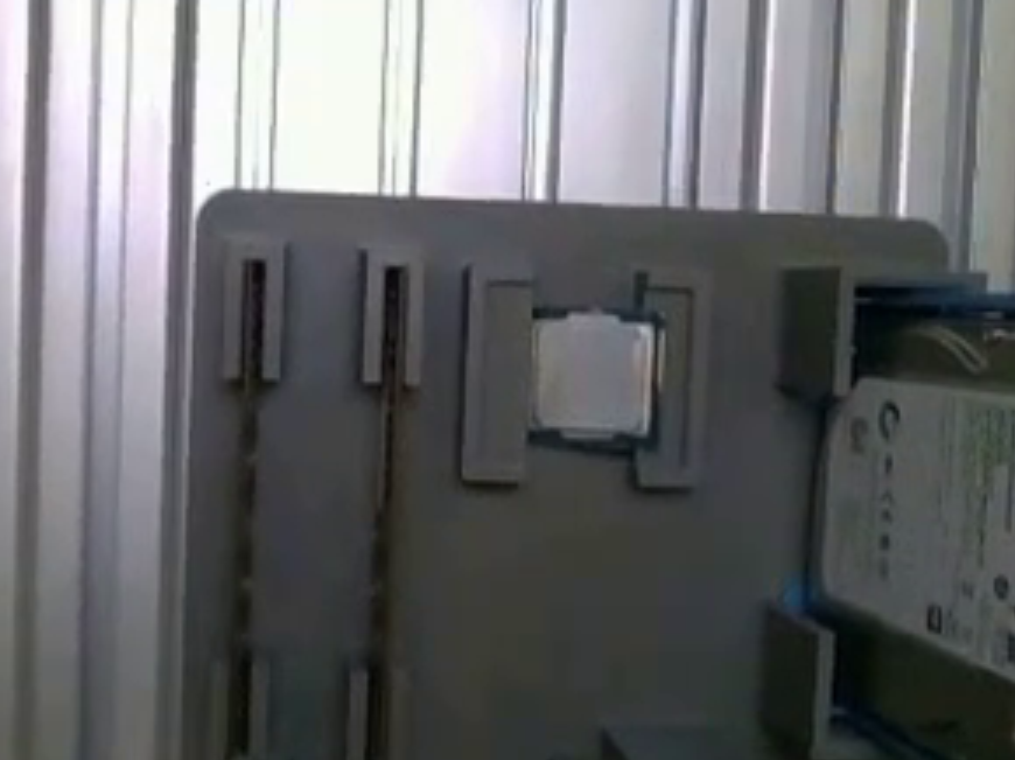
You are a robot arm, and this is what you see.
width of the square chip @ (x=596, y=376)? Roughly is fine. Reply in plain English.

Maybe 31 millimeters.

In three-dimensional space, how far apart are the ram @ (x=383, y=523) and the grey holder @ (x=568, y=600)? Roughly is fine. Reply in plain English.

I get 56 millimeters.

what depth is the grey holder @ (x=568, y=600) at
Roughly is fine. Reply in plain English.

About 378 millimeters.

